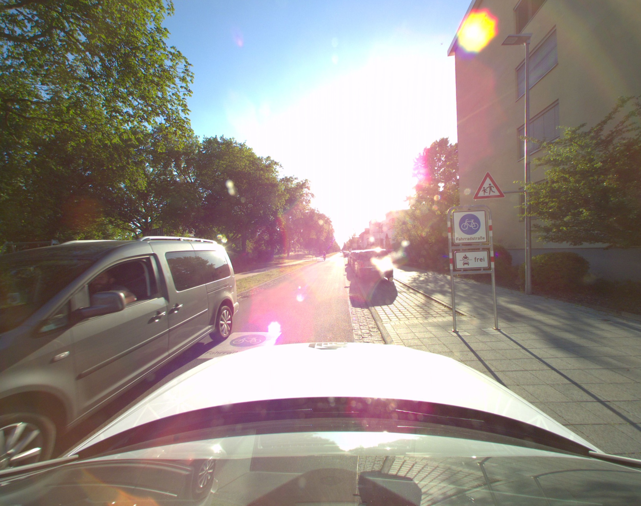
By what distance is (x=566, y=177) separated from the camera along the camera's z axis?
5565 mm

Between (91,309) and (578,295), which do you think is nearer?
(91,309)

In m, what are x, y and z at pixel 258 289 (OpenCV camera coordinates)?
(-3.11, 1.74, 11.26)

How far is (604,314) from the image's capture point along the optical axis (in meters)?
4.63

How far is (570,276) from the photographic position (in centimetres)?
629

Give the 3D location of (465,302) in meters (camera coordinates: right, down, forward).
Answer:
(3.73, 1.32, 6.37)

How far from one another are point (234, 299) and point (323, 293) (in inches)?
181

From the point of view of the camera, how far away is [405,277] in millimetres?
12644

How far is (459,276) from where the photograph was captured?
35.6 ft

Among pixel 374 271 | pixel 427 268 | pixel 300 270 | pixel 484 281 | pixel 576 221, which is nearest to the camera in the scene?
pixel 576 221

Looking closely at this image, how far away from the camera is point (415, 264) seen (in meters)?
20.9

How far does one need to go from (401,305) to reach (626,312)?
4.13 m

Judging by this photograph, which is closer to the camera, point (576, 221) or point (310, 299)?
point (576, 221)

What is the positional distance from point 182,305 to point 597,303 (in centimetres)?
799

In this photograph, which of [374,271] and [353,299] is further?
[374,271]

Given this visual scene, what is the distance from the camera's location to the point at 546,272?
259 inches

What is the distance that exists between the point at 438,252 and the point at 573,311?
39.3ft

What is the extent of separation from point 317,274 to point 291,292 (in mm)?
7649

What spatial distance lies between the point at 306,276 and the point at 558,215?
12229mm

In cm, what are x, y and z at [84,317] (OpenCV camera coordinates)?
(-205, 55, 205)

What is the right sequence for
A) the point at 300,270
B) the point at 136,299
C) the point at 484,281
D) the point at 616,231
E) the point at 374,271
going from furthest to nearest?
the point at 300,270
the point at 374,271
the point at 484,281
the point at 616,231
the point at 136,299

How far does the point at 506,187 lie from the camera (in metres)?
12.0

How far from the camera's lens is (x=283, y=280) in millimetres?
14384
